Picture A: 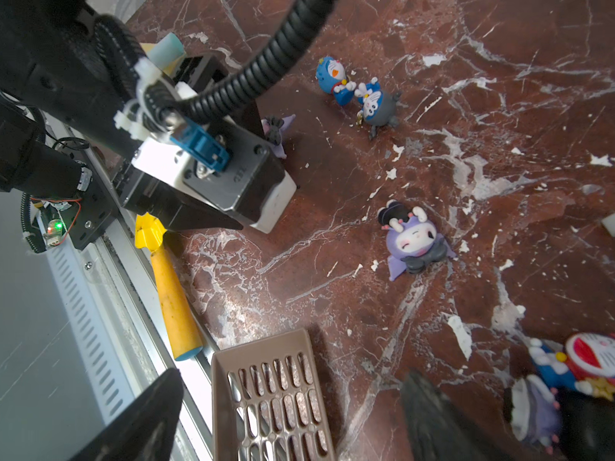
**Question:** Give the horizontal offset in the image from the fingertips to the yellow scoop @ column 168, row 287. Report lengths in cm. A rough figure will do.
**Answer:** Left 11 cm

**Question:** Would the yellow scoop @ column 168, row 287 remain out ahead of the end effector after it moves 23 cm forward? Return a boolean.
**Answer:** False

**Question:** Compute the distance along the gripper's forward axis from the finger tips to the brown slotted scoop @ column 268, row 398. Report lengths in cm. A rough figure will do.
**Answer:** 7 cm

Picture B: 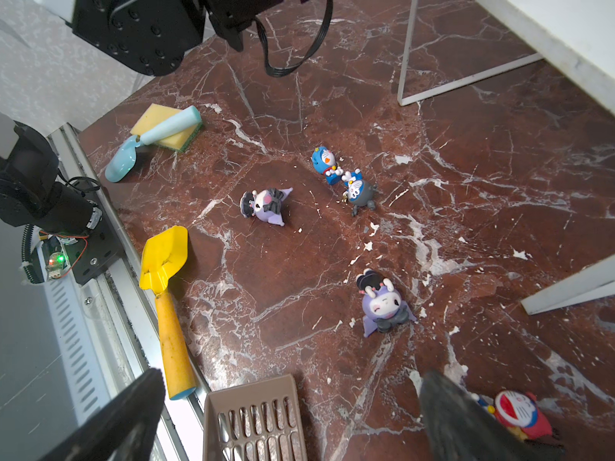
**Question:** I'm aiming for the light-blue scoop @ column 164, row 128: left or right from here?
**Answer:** Left

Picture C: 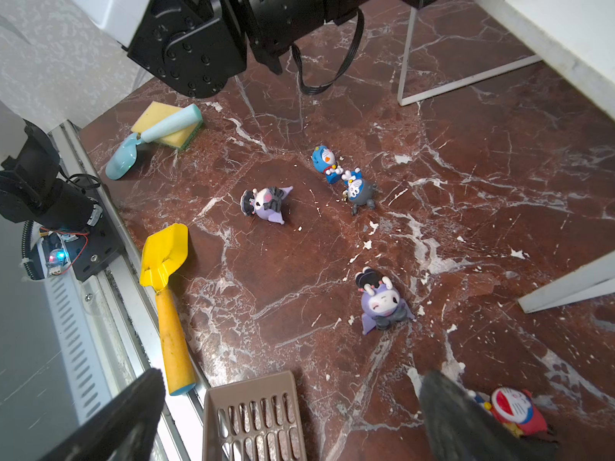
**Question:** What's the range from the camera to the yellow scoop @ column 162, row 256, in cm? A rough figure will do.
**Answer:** 32 cm

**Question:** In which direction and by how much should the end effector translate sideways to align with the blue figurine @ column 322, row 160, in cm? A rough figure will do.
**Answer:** Right 5 cm

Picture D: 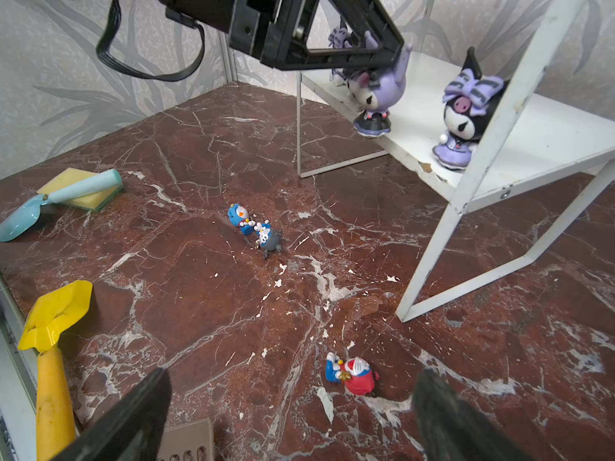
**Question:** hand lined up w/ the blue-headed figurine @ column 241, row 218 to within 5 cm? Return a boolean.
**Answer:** False

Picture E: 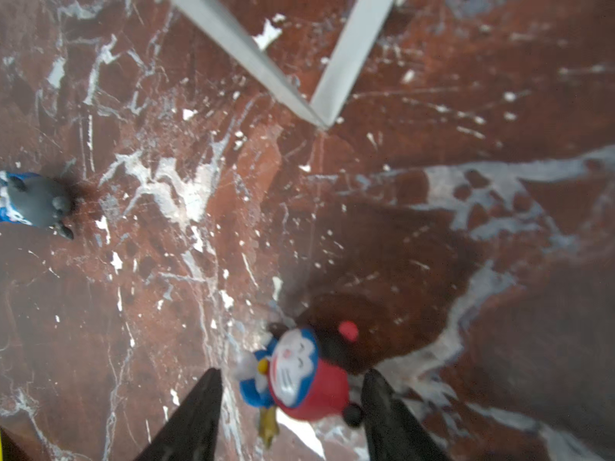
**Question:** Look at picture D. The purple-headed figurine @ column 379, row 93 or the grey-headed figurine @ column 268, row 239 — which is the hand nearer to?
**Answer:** The purple-headed figurine

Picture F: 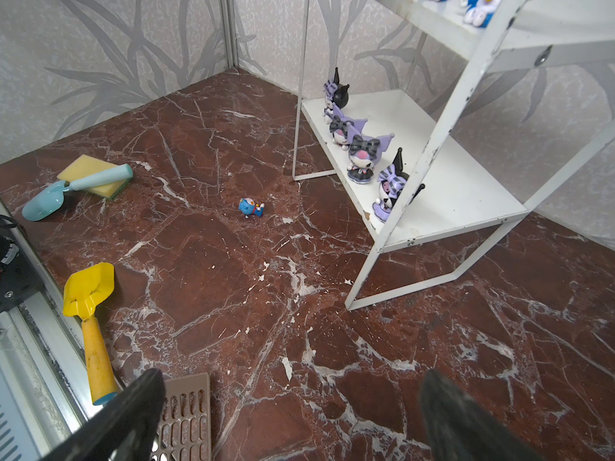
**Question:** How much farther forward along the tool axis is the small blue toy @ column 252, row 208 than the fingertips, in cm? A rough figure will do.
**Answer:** 39 cm

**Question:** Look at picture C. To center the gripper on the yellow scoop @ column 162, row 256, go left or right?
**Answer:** Left

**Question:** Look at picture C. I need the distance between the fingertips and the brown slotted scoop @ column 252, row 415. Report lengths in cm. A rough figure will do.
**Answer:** 19 cm

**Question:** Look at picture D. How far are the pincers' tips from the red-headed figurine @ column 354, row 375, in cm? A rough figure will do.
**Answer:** 16 cm

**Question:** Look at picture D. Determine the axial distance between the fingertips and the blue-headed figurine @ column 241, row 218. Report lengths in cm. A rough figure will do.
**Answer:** 29 cm

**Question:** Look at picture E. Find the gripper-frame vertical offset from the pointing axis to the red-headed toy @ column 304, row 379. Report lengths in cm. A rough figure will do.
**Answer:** Up 1 cm

